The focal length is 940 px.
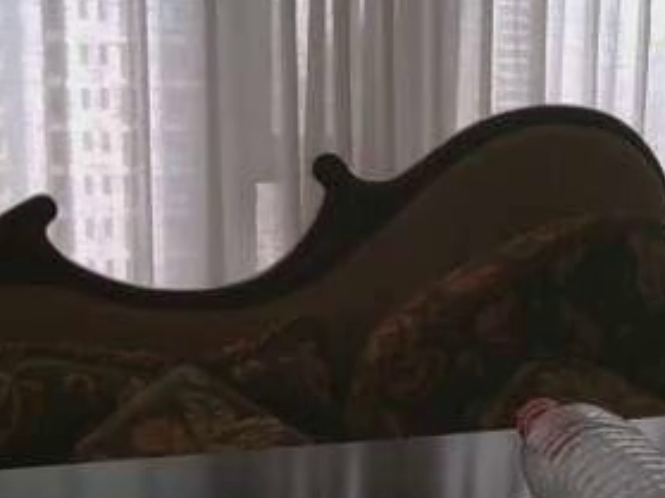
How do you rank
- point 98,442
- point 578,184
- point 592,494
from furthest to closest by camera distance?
point 578,184
point 98,442
point 592,494

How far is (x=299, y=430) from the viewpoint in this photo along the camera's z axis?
160.7 centimetres

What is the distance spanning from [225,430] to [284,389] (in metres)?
0.201

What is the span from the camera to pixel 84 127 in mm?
2265

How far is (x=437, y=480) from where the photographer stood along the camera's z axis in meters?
0.544

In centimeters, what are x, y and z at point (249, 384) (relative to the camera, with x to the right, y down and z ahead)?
(-14.5, 23.4, 160.0)

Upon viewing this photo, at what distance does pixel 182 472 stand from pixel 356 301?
4.091 feet

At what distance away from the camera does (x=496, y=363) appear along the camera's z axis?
1.660 m

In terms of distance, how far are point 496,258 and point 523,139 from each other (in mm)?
326

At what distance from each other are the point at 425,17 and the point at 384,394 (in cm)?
125.2

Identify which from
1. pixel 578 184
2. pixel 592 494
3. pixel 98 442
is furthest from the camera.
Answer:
pixel 578 184

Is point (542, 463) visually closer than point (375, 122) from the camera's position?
Yes

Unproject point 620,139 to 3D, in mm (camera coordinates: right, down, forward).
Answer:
(608, -230, 1997)

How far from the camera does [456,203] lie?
189.6cm

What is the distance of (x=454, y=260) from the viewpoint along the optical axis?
1844mm

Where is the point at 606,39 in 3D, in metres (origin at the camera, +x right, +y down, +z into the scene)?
(0.767, -0.586, 2.666)

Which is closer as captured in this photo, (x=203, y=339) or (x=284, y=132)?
(x=203, y=339)

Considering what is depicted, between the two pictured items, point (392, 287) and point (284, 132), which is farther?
point (284, 132)

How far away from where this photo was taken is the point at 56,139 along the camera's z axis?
225.0 centimetres

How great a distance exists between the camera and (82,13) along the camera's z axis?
2.240 meters

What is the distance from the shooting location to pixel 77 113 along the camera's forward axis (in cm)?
225.9

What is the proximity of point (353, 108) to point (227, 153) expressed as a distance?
1.173 ft

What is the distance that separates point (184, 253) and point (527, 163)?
905 millimetres
